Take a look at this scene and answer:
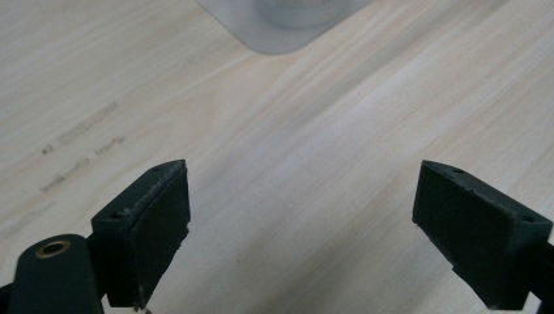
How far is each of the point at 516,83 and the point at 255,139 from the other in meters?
0.150

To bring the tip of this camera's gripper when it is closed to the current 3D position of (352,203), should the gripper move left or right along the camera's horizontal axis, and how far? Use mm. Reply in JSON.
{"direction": "right", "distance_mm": 27}

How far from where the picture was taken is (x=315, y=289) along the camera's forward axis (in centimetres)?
12.5

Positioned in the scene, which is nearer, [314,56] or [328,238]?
[328,238]

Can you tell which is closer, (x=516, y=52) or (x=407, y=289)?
(x=407, y=289)

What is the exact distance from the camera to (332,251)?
130 mm

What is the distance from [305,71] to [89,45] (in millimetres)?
160

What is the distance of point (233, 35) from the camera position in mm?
195

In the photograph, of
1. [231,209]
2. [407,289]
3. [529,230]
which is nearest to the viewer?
[529,230]

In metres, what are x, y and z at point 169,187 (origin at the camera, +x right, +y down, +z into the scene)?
(-0.032, 0.009, 0.084)

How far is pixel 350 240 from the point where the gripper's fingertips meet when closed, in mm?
44

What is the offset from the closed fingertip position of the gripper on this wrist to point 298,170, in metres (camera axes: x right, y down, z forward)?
(0.002, 0.000, 0.035)

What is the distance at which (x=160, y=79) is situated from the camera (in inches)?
7.26

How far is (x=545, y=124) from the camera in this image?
0.145m

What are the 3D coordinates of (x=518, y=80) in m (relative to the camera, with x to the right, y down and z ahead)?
(0.135, -0.043, 0.158)

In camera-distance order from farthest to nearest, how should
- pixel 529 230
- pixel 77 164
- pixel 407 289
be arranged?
1. pixel 77 164
2. pixel 407 289
3. pixel 529 230

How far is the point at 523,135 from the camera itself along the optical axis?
0.474 feet

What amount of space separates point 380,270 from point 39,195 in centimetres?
18.4

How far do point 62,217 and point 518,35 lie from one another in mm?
283

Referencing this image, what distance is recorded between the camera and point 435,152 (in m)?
0.145

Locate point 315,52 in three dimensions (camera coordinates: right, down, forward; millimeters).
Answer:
(25, -67, 181)

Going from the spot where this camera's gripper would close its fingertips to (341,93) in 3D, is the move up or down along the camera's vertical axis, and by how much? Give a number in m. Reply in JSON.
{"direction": "up", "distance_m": 0.045}

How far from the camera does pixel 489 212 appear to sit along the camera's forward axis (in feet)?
0.230

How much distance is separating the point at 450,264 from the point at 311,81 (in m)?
0.118

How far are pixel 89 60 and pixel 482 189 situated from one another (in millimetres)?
237

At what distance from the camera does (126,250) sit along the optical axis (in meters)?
0.065

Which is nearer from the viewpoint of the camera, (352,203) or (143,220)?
(143,220)
